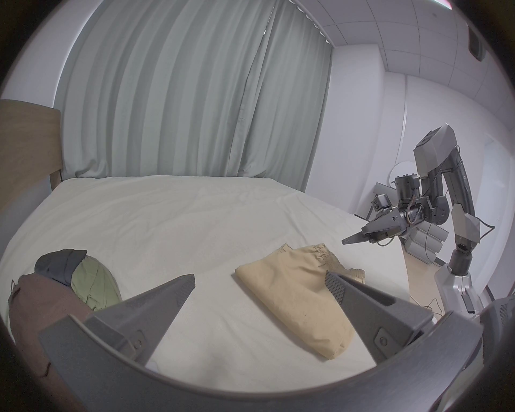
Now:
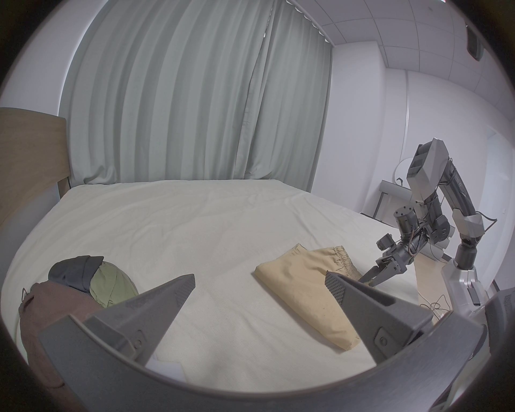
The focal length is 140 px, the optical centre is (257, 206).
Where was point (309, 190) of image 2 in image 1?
[303, 190]
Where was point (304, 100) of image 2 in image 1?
[301, 100]
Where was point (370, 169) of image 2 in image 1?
[365, 171]
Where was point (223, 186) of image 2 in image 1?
[215, 183]
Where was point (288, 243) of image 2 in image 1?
[276, 243]
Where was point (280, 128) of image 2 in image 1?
[275, 126]
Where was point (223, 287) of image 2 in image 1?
[204, 286]
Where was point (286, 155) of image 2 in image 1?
[281, 154]
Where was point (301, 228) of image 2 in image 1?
[291, 227]
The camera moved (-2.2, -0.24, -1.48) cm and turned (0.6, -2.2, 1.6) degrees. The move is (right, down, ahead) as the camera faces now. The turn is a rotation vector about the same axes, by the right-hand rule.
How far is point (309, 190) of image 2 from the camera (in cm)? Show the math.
In image 1: (303, 190)
Lens distortion: small
Corrected for the turn = (303, 190) rotated by (-0.6, 2.2, -1.6) degrees = (309, 190)
Disparity in x = 309 − 309 = 0 px, too small to triangulate
Estimated depth ≈ 216.1 cm
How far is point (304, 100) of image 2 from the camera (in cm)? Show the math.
In image 1: (301, 100)
Lens distortion: too large to triangulate
Estimated depth ≈ 145.2 cm
